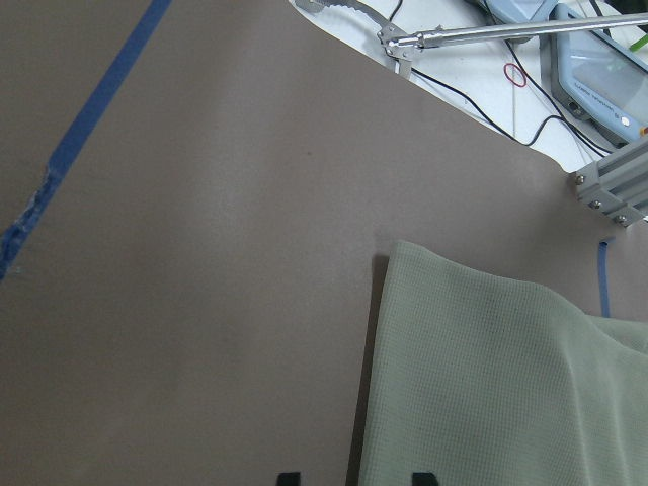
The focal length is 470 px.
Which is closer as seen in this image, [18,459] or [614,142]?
[18,459]

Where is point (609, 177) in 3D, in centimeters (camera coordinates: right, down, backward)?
(24.0, -5.7, -39.6)

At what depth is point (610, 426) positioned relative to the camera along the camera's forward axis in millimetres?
336

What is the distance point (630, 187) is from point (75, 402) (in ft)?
1.406

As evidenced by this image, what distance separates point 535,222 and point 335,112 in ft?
0.624

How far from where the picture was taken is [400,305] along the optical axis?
29.2cm

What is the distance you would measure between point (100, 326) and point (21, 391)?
0.126 ft

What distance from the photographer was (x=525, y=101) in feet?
2.176

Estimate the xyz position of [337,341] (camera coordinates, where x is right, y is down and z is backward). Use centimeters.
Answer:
(0.7, 5.4, -26.4)

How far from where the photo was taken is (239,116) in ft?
0.955

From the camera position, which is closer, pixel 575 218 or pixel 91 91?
pixel 91 91

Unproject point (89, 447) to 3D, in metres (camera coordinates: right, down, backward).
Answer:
(-0.096, 0.083, -0.193)

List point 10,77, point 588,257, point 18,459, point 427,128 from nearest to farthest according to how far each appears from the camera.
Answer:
point 18,459 → point 10,77 → point 427,128 → point 588,257

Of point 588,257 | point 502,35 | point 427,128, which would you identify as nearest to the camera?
point 427,128

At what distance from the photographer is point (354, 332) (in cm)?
27.1

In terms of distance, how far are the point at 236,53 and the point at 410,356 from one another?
22.4cm

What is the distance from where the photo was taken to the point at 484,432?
0.933ft

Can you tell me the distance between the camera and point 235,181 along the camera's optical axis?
10.75 inches

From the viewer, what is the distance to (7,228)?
0.210 m

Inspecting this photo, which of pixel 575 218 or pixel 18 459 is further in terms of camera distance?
pixel 575 218

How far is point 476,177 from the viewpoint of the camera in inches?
14.78

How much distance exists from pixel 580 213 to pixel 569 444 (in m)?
0.207

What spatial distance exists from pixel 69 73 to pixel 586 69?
2.449 ft
